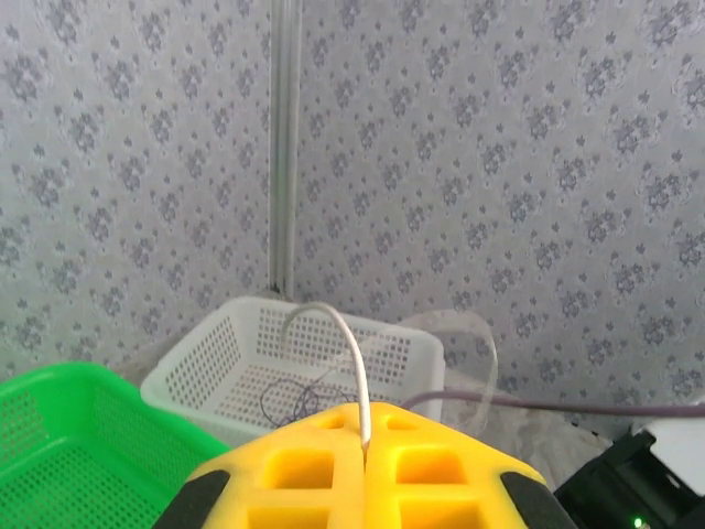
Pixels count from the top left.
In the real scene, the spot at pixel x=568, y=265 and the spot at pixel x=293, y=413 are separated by 47.1 cm, point to point.
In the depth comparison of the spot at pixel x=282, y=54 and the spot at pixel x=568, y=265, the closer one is the spot at pixel x=568, y=265.
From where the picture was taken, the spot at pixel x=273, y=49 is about 79.4 cm away.
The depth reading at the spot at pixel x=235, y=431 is 46.4 cm.
